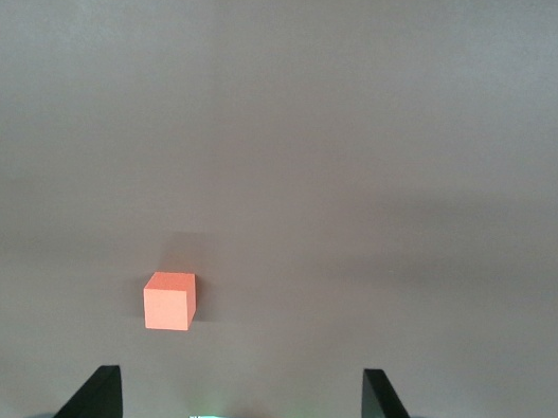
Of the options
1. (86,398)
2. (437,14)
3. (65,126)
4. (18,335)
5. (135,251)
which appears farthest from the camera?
(18,335)

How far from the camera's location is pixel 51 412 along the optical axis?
682 millimetres

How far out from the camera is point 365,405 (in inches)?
5.65

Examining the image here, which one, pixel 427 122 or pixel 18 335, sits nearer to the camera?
pixel 427 122

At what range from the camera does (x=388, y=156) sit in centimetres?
56.6

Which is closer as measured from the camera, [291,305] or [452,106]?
[452,106]

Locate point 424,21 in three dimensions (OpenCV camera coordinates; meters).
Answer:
(0.181, -0.233, 0.521)

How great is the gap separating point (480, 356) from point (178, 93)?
61.1 cm

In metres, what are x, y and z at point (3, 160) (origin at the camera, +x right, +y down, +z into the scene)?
(-0.385, -0.068, 0.565)

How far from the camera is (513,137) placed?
1.837 ft

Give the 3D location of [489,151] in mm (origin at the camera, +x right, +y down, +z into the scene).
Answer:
(288, -78, 565)

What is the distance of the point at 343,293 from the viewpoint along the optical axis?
62.3cm

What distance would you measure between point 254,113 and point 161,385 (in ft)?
1.539

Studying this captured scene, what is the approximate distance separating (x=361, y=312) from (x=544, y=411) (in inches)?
14.77

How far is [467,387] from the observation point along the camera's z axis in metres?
0.670

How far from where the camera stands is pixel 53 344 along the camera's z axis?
0.646 m

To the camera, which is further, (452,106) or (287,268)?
(287,268)

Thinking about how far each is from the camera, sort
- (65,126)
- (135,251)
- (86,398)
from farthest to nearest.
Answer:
(135,251) → (65,126) → (86,398)

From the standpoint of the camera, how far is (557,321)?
636 millimetres

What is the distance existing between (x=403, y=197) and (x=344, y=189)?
0.279ft

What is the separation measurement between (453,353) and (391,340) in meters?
0.106

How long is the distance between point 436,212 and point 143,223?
42.3 cm

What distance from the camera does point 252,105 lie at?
547 mm
